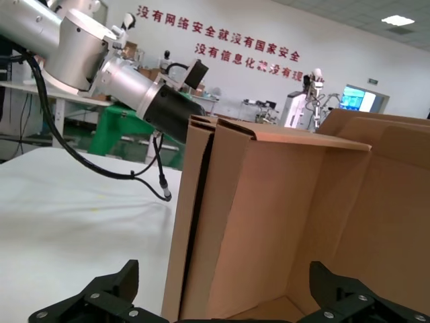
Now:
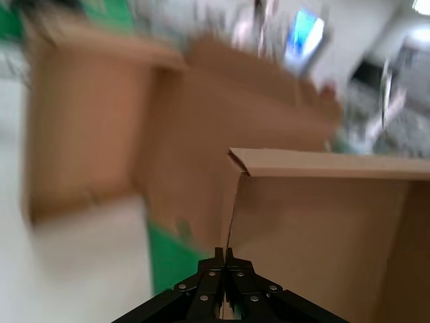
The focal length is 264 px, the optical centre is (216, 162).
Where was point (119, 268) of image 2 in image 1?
out of view
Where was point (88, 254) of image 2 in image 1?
out of view
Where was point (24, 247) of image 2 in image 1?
out of view
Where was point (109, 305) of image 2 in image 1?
out of view
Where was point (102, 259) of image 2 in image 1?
out of view
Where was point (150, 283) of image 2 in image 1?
out of view
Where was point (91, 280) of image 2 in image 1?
out of view
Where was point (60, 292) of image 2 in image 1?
out of view
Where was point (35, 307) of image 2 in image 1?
out of view
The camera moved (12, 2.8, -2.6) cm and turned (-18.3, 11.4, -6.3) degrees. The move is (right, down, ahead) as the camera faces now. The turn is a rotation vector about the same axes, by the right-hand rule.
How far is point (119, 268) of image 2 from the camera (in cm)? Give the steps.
In image 1: out of view, so can't triangulate
Depth by eye ≈ 33.0 cm
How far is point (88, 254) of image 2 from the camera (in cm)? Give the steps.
In image 1: out of view, so can't triangulate
Depth by eye ≈ 33.0 cm
